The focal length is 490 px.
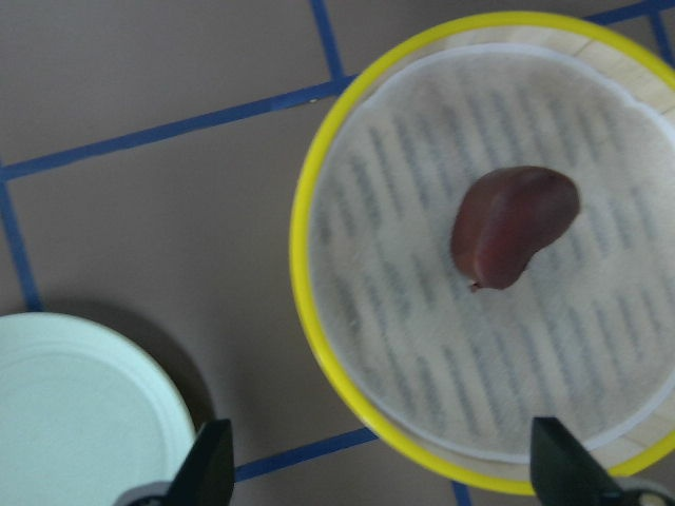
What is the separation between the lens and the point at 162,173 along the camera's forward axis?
334 millimetres

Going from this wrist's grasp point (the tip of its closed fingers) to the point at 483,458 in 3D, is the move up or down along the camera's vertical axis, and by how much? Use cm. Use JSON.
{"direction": "down", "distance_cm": 5.9}

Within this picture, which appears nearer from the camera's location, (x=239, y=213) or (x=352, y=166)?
(x=352, y=166)

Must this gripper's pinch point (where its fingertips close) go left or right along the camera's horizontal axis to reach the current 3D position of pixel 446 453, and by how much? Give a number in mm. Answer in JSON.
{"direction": "right", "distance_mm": 43}

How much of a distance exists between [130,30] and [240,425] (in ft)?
0.929

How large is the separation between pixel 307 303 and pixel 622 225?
0.682 feet

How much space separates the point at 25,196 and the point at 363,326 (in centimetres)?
24.2

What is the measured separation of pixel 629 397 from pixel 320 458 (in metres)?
0.198

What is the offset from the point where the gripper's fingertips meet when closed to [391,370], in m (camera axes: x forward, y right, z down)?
(0.136, 0.018, 0.014)

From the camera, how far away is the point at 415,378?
29.6 centimetres

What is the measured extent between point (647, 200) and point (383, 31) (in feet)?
0.695

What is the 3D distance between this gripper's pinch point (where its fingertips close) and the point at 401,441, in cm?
9.8

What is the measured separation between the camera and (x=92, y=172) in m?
0.331

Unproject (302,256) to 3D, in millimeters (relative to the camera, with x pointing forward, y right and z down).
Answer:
(268, -22, 3)

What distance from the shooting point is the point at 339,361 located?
26.8 centimetres

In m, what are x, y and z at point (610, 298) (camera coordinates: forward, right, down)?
(0.304, 0.167, 0.029)

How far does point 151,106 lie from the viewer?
13.24 inches

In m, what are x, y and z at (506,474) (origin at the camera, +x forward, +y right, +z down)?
(0.250, 0.084, 0.114)

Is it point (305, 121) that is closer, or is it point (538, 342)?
point (538, 342)

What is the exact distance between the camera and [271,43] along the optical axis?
345 millimetres

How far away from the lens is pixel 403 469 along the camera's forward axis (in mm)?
332

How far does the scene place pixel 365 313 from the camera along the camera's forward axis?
0.302 metres

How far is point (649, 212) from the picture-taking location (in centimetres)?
31.0

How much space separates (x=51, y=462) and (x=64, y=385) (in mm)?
50
